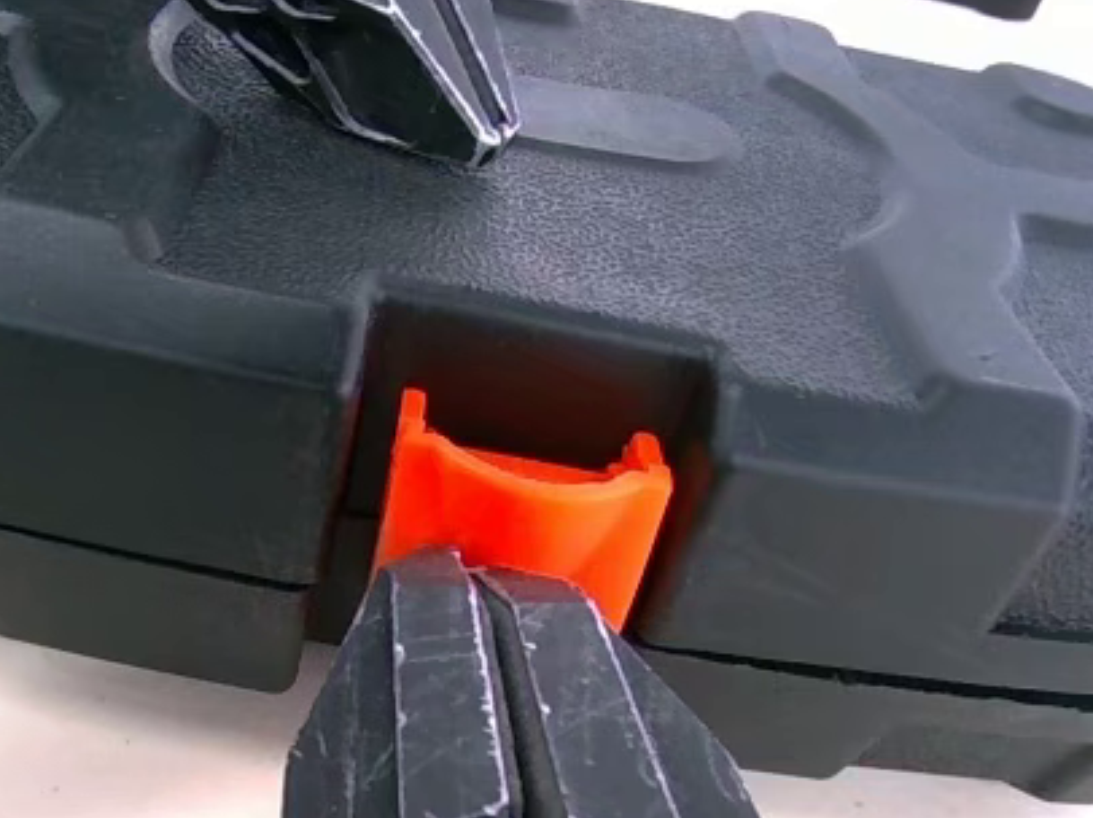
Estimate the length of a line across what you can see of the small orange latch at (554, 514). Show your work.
Physical size ≈ 2.7 cm
Endpoints: (389, 481), (659, 535)
Size in the image = √((659 − 389)² + (535 − 481)²) = 275 px
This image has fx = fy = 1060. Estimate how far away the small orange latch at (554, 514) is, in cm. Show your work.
Depth = focal length × physical size ÷ size in the image = 1060 × 2.7 ÷ 275 = 10.4 cm
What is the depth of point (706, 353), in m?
0.104
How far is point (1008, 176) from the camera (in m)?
0.147
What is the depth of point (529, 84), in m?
0.149
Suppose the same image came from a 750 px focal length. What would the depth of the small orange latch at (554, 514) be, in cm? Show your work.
Depth = focal length × physical size ÷ size in the image = 750 × 2.7 ÷ 275 = 7.4 cm
